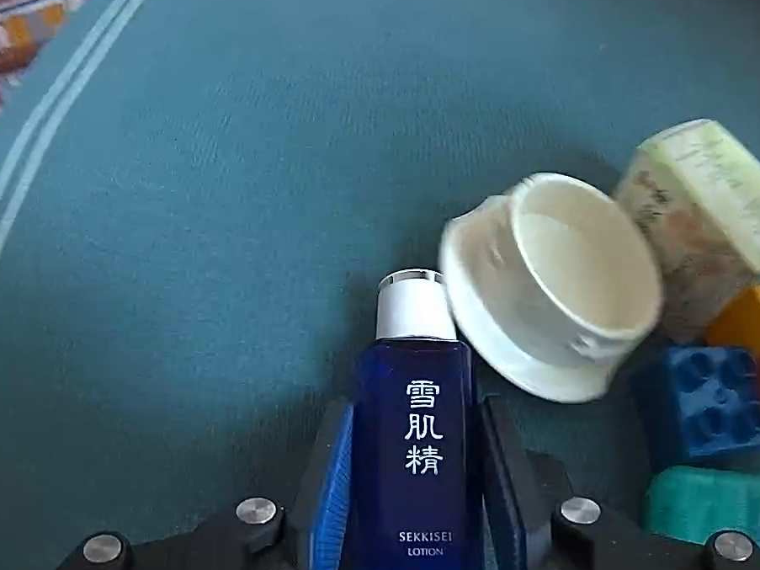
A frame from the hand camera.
[request] Can you estimate how far the white lid at pixel (411, 307) is from the blue lotion bottle at pixel (421, 468)? In centimeters, please. Roughly is fine.
[reply] Roughly 4 cm in a straight line.
[request] Would a ruler show the white lid as wider than 3 cm?
[reply] no
[request] Checking: how far is the blue lotion bottle from my camera right now? In centimeters, please. Roughly is fine.
[reply] About 10 cm from the camera.
